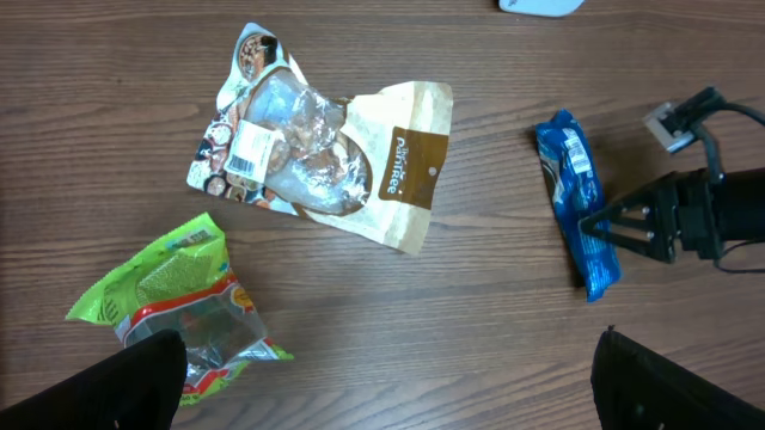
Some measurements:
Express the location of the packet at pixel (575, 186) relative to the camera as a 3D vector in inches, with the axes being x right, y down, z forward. [7.6, -1.2, 15.4]
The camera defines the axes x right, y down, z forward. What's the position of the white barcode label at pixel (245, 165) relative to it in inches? [-4.9, -1.8, 13.6]
